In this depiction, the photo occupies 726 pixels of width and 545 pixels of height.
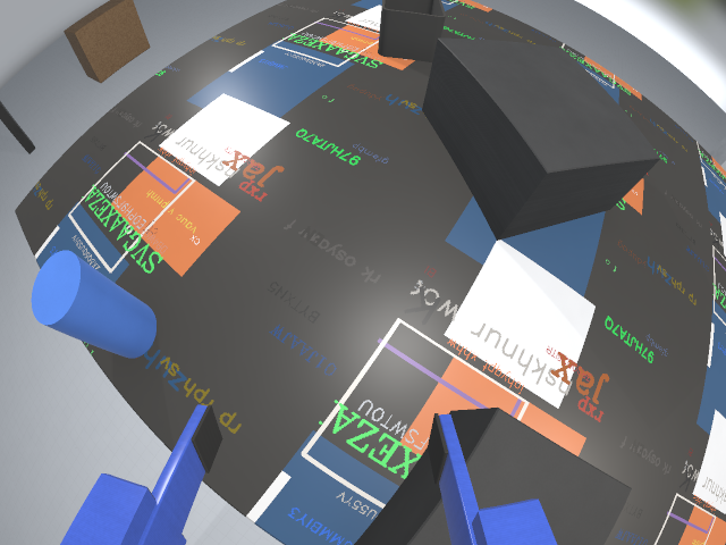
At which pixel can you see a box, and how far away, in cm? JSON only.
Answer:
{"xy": [532, 133], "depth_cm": 18.3}

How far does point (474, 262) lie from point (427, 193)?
0.068m

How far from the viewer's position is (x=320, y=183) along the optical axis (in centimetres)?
26.1

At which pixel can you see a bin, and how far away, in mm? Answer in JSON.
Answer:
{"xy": [411, 28], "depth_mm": 307}

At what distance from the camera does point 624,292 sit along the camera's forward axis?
235 millimetres

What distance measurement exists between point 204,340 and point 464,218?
211 mm

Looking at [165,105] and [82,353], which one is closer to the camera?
[165,105]

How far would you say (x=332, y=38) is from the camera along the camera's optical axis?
1.191ft

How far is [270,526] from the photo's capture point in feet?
0.527

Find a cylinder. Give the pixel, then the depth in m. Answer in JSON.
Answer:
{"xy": [91, 307], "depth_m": 0.138}

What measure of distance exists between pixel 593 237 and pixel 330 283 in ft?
0.777

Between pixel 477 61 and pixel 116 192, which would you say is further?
pixel 116 192

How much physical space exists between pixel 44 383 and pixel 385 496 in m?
1.279

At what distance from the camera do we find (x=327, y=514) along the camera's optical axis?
0.546ft

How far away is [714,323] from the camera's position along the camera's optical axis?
22.5 centimetres

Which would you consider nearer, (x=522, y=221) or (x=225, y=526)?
(x=522, y=221)

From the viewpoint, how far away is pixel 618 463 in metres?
0.176

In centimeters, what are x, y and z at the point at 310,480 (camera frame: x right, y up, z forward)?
(-3.2, -12.6, 17.5)

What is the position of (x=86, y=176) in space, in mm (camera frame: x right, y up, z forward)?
(-293, 102, 262)

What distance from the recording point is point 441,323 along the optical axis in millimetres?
219
